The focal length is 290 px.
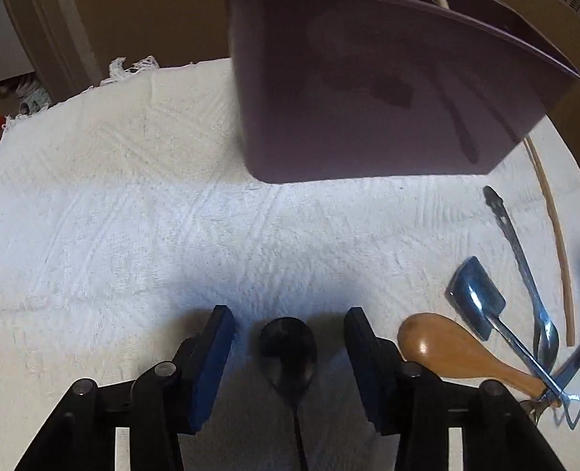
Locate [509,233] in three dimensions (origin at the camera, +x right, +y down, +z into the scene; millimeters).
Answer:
(147, -2, 155)

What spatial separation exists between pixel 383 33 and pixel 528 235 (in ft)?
0.571

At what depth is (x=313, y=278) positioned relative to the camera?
0.443ft

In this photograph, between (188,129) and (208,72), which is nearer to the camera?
(188,129)

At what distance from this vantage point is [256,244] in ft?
0.458

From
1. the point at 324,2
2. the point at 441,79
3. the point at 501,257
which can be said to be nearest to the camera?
the point at 324,2

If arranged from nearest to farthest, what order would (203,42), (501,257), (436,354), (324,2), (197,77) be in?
(324,2), (436,354), (501,257), (197,77), (203,42)

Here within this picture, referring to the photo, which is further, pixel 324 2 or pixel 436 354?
pixel 436 354

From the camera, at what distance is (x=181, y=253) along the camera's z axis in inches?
5.31

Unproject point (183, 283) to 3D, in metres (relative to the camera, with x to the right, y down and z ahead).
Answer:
(-0.050, 0.022, 0.129)

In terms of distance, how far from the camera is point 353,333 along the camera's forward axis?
3.95 inches

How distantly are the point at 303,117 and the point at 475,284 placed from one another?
0.395ft

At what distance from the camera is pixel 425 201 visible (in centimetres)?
15.8

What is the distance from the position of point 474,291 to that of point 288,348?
0.100 meters

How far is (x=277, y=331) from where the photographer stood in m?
0.119

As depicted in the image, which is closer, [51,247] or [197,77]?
[51,247]

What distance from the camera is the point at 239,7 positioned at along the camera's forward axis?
0.066 meters

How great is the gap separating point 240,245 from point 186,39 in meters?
0.723

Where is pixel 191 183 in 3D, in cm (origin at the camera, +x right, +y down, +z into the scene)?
(-5.4, -2.8, 15.1)

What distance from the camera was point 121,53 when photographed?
63.0cm

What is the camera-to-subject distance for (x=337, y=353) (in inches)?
4.76

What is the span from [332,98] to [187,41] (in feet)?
2.380

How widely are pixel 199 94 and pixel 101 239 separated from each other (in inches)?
4.61
